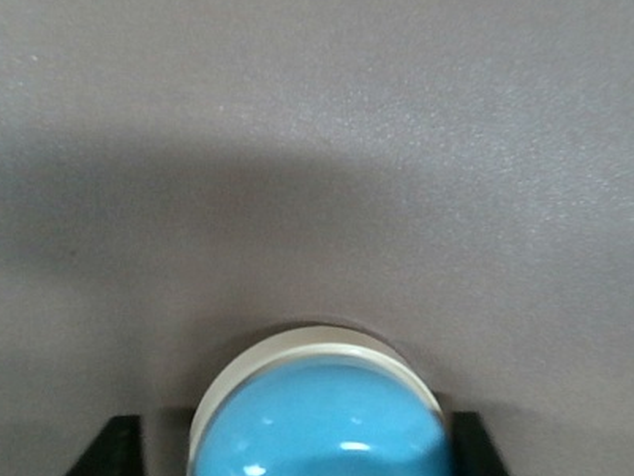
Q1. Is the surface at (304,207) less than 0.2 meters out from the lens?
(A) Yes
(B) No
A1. A

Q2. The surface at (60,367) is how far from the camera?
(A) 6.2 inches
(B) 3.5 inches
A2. A

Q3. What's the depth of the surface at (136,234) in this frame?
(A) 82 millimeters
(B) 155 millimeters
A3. B

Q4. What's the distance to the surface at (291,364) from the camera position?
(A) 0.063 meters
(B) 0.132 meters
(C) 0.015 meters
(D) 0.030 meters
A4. B

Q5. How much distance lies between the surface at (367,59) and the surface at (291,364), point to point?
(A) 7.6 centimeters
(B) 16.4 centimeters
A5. A

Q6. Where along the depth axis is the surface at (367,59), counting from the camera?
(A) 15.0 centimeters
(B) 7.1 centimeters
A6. A

